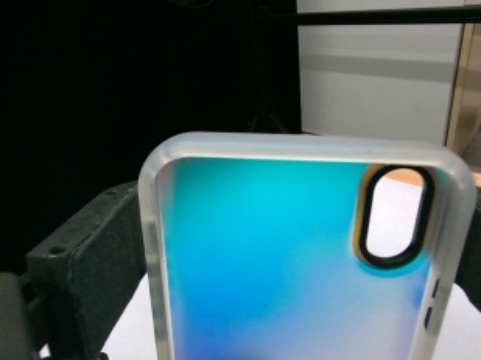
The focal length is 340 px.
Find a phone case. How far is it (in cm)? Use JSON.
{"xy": [276, 290], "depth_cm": 9.8}
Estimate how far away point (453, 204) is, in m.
0.076
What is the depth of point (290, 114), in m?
1.545
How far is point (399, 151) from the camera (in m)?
0.081
